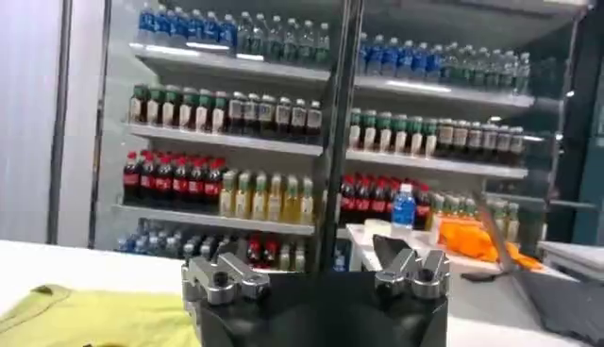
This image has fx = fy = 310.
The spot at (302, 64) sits 56 inches from the camera.
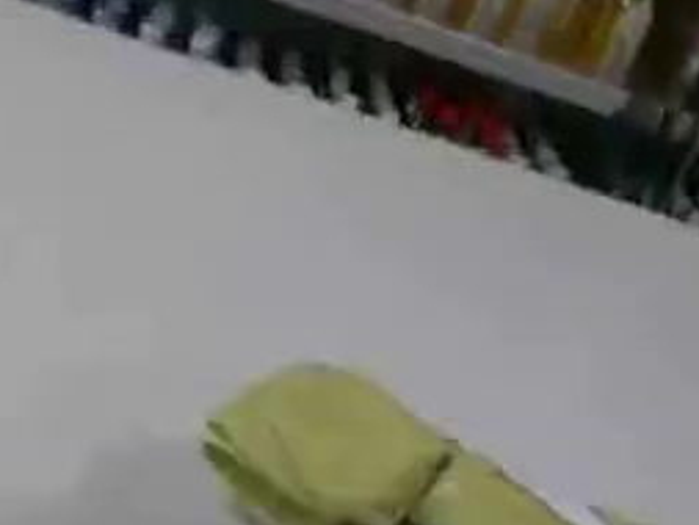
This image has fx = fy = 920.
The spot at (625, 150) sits 54 inches from the camera.
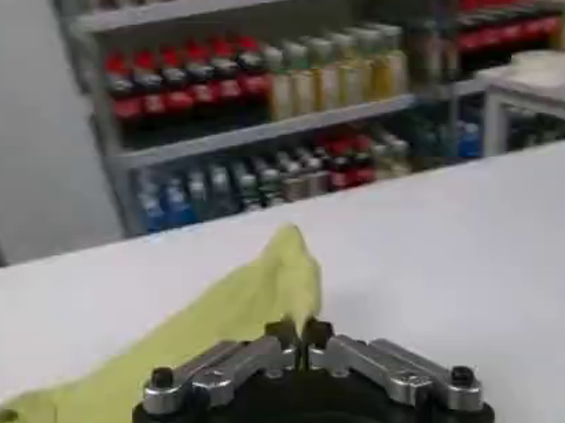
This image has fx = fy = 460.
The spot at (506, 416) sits 11 inches from the camera.
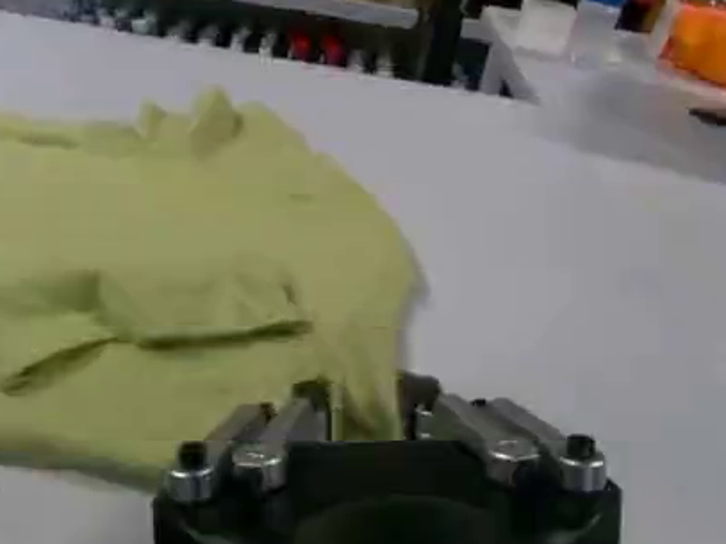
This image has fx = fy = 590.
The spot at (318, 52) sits 54 inches from the camera.
